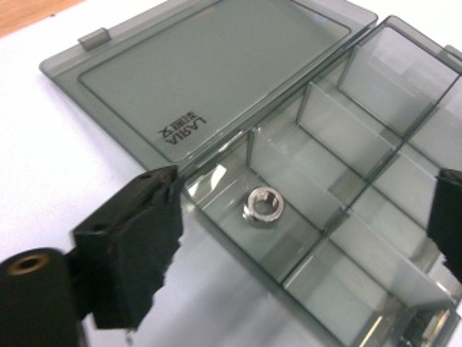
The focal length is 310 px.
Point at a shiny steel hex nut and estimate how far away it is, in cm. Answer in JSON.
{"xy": [263, 208], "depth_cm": 18.6}
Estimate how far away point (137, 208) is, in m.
0.073
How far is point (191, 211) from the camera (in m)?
0.182
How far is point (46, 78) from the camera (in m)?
0.209
